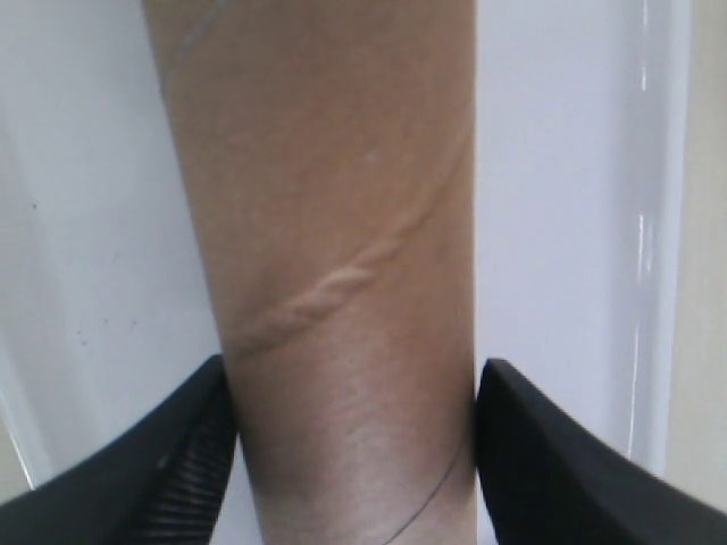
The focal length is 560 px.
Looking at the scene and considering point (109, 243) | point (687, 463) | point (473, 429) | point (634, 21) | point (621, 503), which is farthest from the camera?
point (687, 463)

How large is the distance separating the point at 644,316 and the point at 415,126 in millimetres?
155

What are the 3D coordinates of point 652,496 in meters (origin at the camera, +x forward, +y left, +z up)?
(0.069, -0.036, -0.030)

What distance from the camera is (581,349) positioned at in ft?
0.649

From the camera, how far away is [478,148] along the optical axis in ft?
0.546

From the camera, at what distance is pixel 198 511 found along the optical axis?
0.064 meters

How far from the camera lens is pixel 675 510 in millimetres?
66

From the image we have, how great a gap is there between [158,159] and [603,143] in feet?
0.436

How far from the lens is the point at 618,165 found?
0.593 ft

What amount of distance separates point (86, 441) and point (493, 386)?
11.7cm

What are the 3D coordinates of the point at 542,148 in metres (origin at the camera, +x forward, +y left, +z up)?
(0.172, -0.055, 0.031)

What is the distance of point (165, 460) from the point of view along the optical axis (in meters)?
0.077

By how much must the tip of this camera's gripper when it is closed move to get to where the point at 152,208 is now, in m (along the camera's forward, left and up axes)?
(0.026, 0.054, 0.043)

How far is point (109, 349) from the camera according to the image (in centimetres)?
15.3

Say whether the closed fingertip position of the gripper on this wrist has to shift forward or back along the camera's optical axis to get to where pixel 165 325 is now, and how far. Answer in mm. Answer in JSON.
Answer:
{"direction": "forward", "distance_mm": 35}

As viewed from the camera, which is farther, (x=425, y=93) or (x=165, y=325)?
(x=165, y=325)

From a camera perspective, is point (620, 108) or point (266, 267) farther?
point (620, 108)

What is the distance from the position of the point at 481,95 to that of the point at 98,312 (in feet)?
0.399

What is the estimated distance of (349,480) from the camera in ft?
0.316

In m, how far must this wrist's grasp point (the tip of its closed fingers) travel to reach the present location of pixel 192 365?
0.062

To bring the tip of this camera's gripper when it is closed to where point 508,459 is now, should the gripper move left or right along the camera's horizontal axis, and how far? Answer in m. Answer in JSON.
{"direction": "right", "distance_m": 0.021}

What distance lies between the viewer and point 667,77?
6.89 inches

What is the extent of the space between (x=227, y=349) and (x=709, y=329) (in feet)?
0.629

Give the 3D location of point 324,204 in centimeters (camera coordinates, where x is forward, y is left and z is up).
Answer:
(8.1, 0.5, 0.6)

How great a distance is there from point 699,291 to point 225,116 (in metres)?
0.193

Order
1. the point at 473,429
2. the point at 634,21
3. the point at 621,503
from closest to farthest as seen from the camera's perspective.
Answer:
the point at 621,503, the point at 473,429, the point at 634,21

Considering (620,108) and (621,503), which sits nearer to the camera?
(621,503)
